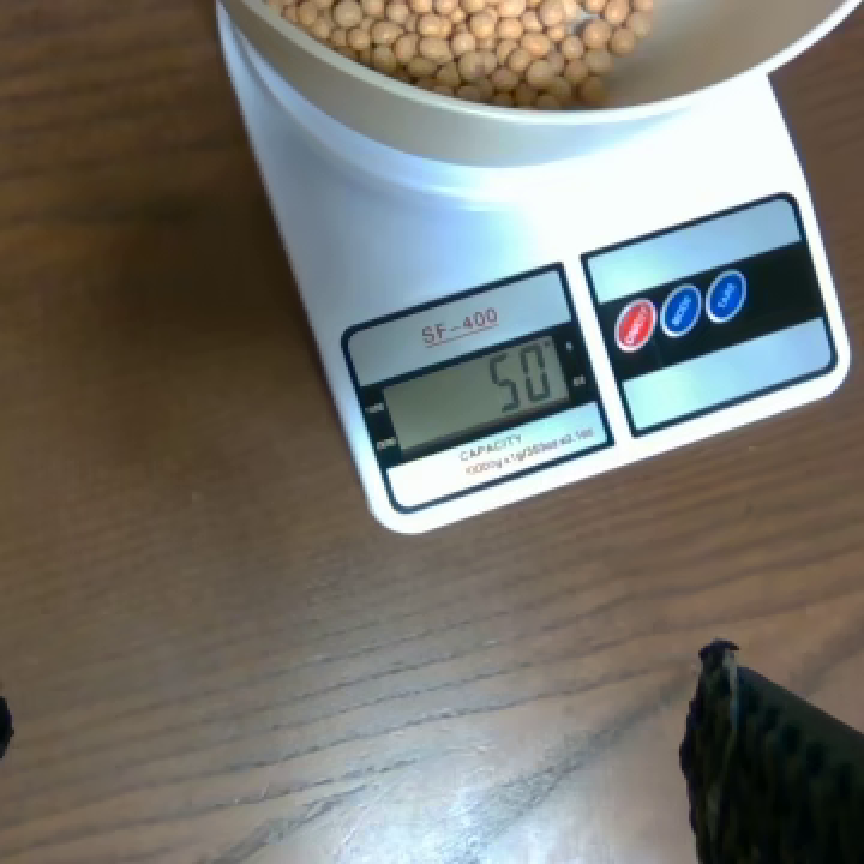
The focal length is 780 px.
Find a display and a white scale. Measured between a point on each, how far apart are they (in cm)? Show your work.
Display: pixel (502, 385), depth ≈ 22.3 cm
White scale: pixel (572, 310), depth ≈ 22.4 cm
Difference in the image plane ≈ 2.9 cm
Depth difference = 22.4 - 22.3 = 0.1 cm
Total distance = √(difference in the image plane² + depth difference²) = √(2.9² + 0.1²) = 2.9 cm
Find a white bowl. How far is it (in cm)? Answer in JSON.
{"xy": [450, 123], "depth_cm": 15.0}
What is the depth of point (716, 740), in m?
0.097
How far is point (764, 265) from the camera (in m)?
0.227
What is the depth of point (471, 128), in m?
0.151
